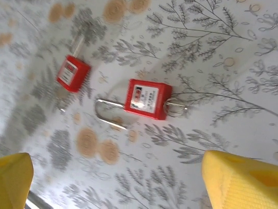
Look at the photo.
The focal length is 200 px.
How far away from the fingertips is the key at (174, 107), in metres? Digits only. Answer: 0.140
